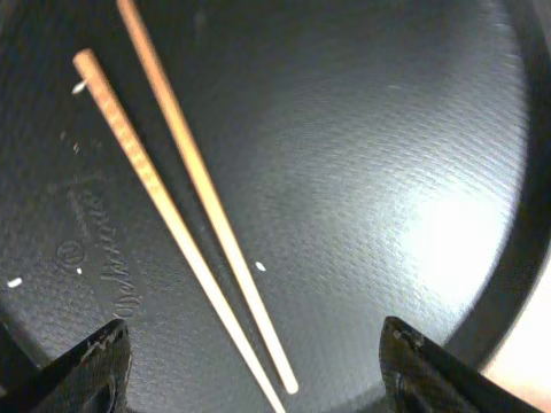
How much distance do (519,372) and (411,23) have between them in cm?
28.3

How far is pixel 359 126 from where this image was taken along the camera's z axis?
0.710 ft

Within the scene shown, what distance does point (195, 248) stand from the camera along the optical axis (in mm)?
204

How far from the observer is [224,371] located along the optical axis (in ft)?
0.745

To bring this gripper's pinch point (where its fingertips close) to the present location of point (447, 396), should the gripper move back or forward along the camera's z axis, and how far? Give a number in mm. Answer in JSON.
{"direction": "back", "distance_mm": 31}

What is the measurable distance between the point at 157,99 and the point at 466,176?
195 mm

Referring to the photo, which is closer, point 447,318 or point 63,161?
point 63,161

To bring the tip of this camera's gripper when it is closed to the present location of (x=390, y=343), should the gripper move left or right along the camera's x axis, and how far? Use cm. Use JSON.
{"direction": "right", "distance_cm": 3.3}

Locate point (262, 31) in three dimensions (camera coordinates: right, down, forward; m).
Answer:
(-0.007, -0.089, 0.190)

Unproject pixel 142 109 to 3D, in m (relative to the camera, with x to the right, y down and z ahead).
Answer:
(-0.066, -0.048, 0.182)

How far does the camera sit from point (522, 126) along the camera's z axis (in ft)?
0.811

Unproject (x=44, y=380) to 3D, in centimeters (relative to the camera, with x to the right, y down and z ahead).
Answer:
(-4.0, 3.0, 6.2)

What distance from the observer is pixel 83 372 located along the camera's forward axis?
6.8cm

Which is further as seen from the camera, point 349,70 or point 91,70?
point 349,70

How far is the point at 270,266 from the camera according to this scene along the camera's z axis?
0.220 metres

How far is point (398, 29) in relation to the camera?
210 millimetres

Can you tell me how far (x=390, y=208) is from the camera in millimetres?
234

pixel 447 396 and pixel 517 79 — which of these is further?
pixel 517 79

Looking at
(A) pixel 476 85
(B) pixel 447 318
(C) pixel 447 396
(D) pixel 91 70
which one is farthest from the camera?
(B) pixel 447 318

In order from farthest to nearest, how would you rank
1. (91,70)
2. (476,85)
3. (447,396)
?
(476,85)
(91,70)
(447,396)

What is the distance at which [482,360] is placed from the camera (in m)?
0.262

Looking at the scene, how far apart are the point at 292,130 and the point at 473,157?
0.406 feet

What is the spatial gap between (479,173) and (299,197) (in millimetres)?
124

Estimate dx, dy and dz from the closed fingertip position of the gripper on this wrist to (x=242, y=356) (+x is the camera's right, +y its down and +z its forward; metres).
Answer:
(-0.015, 0.058, 0.133)

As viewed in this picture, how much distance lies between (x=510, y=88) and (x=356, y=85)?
4.18 inches

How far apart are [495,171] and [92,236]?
250mm

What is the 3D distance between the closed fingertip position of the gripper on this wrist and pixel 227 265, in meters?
0.120
